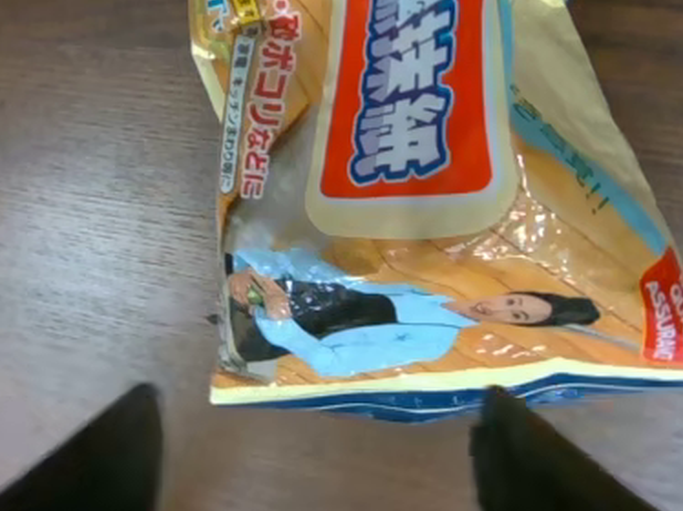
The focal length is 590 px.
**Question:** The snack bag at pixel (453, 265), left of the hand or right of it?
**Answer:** Right.

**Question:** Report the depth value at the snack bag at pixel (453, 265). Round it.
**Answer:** 11 cm.

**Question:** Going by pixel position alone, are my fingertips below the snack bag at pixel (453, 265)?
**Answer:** Yes.

